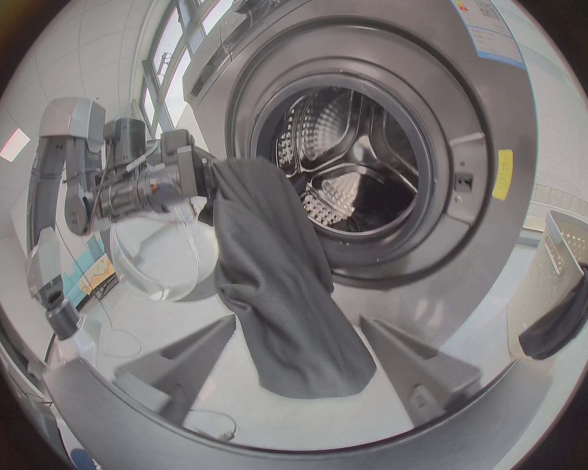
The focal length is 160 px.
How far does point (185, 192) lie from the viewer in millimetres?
133

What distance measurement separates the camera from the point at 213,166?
15.9 centimetres

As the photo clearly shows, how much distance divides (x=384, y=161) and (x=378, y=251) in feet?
0.99

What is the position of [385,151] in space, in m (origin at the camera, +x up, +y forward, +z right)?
(0.232, 0.374, 0.251)

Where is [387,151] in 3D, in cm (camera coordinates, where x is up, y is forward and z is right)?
(22.9, 37.2, 25.9)

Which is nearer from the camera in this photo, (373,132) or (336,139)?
(373,132)

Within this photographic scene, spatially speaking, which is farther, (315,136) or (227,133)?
(315,136)

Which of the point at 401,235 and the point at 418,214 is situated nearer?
the point at 418,214

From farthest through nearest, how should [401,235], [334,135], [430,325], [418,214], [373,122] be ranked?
[334,135] → [373,122] → [430,325] → [401,235] → [418,214]

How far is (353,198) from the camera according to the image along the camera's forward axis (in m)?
0.55

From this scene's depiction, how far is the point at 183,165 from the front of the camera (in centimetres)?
12.4

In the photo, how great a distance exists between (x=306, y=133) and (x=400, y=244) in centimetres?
48.0

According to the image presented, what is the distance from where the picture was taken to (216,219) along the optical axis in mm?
128

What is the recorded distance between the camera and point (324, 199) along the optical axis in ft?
1.97

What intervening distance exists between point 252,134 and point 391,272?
0.36m

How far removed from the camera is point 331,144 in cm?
46.3

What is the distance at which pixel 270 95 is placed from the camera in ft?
0.62

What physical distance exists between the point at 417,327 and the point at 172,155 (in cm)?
55.2

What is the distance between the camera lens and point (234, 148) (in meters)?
0.31

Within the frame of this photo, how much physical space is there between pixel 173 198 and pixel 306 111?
1.644ft

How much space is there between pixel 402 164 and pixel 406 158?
0.02 m

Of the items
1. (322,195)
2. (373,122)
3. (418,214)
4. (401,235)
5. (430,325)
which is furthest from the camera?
(322,195)

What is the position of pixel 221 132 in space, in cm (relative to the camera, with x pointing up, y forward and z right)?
(22.1, 29.1, -15.8)
